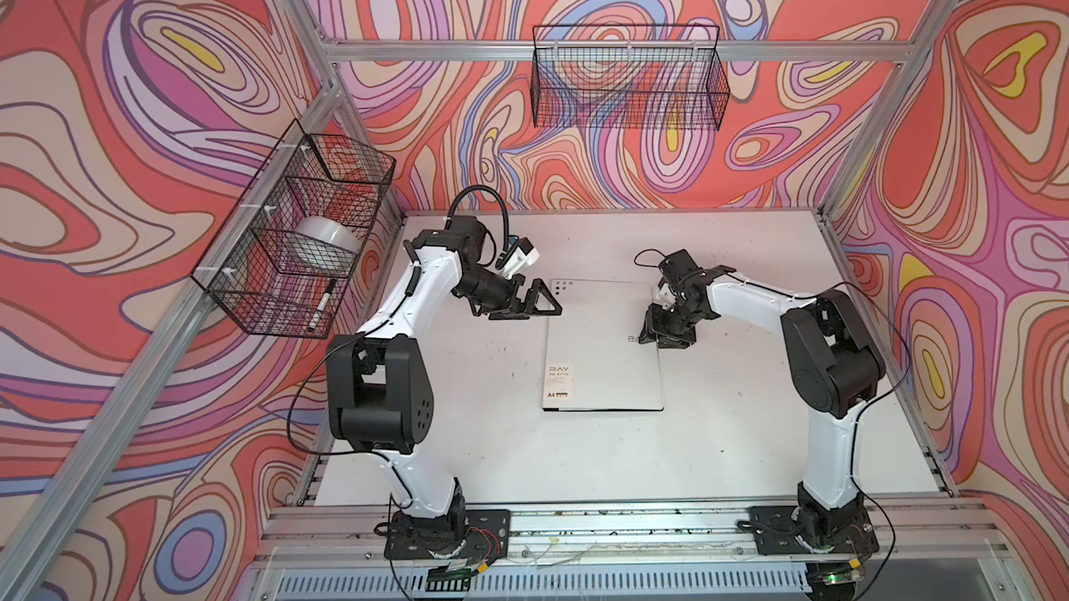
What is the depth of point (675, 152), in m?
1.152
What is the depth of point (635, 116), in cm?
108.2
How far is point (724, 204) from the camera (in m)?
1.270
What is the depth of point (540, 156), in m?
1.143
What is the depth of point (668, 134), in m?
1.114
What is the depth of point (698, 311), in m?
0.815
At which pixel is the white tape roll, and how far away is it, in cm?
(339, 237), 75.0 cm
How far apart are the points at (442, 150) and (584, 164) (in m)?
0.360
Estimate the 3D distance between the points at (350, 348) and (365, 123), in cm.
76.0
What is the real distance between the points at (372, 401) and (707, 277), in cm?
51.5
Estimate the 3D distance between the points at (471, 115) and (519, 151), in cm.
14.3
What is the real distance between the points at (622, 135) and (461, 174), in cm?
43.4
